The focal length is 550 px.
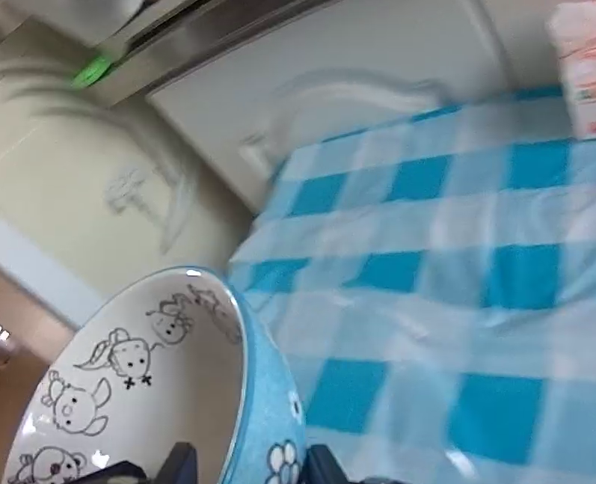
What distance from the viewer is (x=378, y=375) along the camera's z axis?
353 millimetres

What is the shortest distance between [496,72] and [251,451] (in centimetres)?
44.9

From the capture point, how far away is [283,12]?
487 millimetres

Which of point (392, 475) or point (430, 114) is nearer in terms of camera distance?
point (392, 475)

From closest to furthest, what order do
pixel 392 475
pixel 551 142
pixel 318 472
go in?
pixel 318 472 < pixel 392 475 < pixel 551 142

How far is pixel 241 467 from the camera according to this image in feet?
0.341

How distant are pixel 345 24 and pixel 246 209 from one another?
42.2 centimetres

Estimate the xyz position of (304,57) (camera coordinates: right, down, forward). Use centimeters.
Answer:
(0.9, -18.2, 52.8)

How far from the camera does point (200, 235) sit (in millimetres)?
794

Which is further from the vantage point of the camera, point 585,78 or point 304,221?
point 304,221

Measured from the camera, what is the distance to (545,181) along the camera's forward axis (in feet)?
1.254

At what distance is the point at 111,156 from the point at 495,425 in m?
0.577

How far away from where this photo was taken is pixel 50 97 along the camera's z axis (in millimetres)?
627

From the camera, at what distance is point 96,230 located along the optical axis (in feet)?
2.198

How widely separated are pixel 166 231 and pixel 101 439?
23.57 inches

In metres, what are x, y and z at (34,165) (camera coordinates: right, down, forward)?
(-0.311, -0.099, 0.612)

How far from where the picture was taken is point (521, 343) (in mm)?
308

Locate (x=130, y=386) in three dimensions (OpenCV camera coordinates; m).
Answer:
(-0.056, 0.047, 0.176)

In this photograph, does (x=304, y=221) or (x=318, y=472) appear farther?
(x=304, y=221)

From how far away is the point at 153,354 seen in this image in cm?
17.6

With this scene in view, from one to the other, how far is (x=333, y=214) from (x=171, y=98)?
0.862ft

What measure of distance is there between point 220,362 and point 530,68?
41.0 cm

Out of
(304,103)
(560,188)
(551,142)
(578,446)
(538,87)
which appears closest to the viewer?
(578,446)
